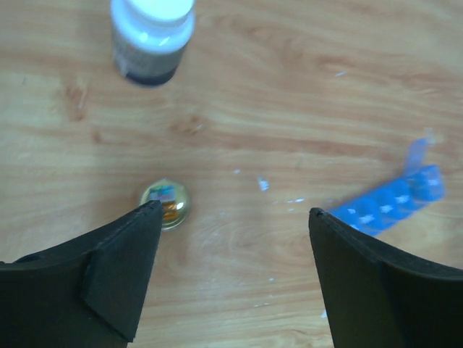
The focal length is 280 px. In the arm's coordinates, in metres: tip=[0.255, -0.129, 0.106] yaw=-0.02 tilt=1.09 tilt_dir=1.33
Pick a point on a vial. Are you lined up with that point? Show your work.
Vial: pixel (153, 30)
Spot straight below the gripper: (191, 216)
Gap right in the image ≈ -0.048 m
Gap up in the image ≈ 0.101 m
Image right, in the arm's axes = (cos(yaw), sin(yaw)) = (cos(-0.02), sin(-0.02)) = (1.000, -0.020)
Image up, in the arm's axes = (-sin(yaw), cos(yaw)) = (0.020, 1.000)
Move = gap right × image right + gap up × image up = -0.048 × (1.000, -0.020) + 0.101 × (0.020, 1.000) = (-0.046, 0.102) m
New position = tip + move = (0.255, -0.129) + (-0.046, 0.102) = (0.209, -0.027) m
Length of the move = √((-0.046)² + 0.102²) = 0.112 m
Lined up (within 0.02 m)? 0.112 ≥ 0.02, so no
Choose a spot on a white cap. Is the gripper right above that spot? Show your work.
White cap: pixel (171, 14)
Spot straight below the gripper: (191, 216)
Gap right in the image ≈ -0.040 m
Gap up in the image ≈ 0.106 m
Image right, in the arm's axes = (cos(yaw), sin(yaw)) = (cos(-0.02), sin(-0.02)) = (1.000, -0.020)
Image up, in the arm's axes = (-sin(yaw), cos(yaw)) = (0.020, 1.000)
Move = gap right × image right + gap up × image up = -0.040 × (1.000, -0.020) + 0.106 × (0.020, 1.000) = (-0.038, 0.107) m
New position = tip + move = (0.255, -0.129) + (-0.038, 0.107) = (0.217, -0.022) m
Length of the move = √((-0.038)² + 0.107²) = 0.114 m
Lined up (within 0.02 m)? 0.114 ≥ 0.02, so no
